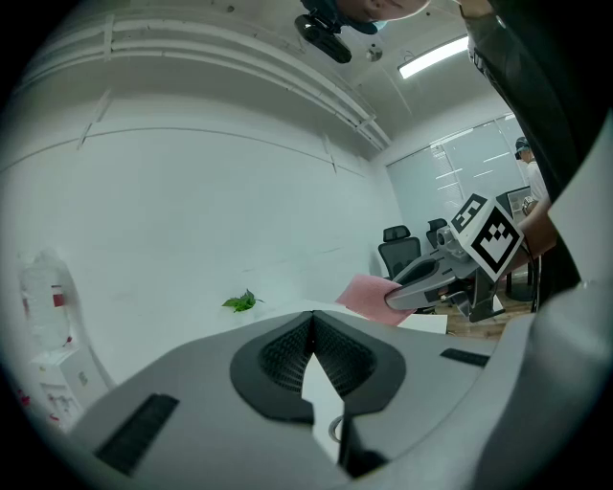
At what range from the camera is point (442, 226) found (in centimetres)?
184.0

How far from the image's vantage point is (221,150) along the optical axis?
899mm

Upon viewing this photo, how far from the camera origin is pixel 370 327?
7.9 centimetres

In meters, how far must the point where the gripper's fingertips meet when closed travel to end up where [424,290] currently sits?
0.14

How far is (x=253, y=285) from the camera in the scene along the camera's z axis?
2.942 feet

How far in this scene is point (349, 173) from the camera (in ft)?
6.76

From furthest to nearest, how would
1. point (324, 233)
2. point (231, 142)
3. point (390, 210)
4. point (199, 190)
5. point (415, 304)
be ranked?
point (390, 210) → point (324, 233) → point (231, 142) → point (199, 190) → point (415, 304)

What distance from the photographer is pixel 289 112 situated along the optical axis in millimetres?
1507

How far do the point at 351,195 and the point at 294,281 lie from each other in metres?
1.49

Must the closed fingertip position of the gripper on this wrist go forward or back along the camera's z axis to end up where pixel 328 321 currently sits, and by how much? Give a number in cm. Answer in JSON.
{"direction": "back", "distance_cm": 1.7}

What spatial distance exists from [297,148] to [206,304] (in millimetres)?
1662

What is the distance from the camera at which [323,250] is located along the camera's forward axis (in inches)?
54.04

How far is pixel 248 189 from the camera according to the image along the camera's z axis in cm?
100.3

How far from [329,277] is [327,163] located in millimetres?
1431

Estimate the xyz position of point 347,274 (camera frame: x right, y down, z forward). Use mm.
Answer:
(420, 329, 1542)

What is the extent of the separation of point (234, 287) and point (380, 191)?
9.859 feet

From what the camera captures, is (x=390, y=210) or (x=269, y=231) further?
(x=390, y=210)

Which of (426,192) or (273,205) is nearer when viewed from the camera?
(273,205)

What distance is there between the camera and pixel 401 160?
2311 millimetres

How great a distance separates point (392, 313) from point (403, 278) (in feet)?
0.20

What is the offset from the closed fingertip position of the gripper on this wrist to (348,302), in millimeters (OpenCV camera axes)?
(52, 37, 100)

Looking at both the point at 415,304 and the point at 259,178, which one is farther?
the point at 259,178

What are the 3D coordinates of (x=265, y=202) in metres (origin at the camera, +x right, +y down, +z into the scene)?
(-0.335, -0.327, 1.078)

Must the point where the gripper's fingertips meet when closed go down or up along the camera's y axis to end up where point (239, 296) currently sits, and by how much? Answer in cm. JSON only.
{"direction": "down", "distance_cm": 27.2}

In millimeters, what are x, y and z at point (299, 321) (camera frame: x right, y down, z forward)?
(-7, 54, 94)

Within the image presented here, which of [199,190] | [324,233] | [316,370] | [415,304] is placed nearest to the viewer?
[415,304]

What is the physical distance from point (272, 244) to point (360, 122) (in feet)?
7.54
